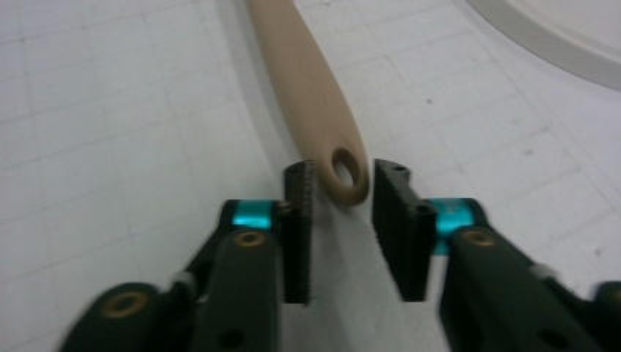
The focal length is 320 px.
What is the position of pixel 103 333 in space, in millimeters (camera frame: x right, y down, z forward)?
(-31, 24, 48)

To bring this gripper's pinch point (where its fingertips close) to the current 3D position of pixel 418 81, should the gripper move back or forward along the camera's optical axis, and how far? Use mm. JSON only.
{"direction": "forward", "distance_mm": 25}

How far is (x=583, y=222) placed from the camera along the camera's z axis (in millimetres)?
117

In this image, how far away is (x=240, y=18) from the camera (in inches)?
5.67

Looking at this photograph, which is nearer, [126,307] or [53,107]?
[126,307]

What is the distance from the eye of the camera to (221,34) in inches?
5.49

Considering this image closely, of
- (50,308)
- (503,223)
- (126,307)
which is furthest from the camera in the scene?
(503,223)

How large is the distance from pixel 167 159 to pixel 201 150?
1.2 centimetres

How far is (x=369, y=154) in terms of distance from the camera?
0.121 m

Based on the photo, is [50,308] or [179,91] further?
[179,91]

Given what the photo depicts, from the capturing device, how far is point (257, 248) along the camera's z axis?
2.53 inches

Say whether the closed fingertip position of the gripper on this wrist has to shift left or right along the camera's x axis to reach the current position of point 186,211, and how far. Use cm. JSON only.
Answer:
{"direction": "left", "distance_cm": 5.0}

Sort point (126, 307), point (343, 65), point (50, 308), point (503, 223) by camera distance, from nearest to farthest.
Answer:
point (126, 307), point (50, 308), point (503, 223), point (343, 65)

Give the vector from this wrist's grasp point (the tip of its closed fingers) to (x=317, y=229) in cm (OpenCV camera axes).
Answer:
(-0.6, 1.2, -0.4)

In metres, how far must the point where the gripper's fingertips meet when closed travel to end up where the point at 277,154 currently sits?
0.026

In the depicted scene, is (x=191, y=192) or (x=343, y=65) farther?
(x=343, y=65)

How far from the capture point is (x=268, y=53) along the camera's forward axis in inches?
4.81

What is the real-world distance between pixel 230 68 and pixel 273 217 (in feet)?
0.274

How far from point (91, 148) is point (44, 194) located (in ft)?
0.067

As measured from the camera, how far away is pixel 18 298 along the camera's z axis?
3.65 inches

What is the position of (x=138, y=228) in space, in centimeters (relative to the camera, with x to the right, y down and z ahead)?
(-5.6, 1.7, 10.3)

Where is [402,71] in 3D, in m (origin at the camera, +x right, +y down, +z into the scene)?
(0.040, -0.046, 0.139)

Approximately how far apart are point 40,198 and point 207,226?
2.21 inches

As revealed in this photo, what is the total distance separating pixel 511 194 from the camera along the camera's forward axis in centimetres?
12.0

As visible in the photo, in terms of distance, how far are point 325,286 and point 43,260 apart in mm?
88

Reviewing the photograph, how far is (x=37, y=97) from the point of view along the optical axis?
120 millimetres

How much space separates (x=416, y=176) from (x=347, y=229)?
1.34 inches
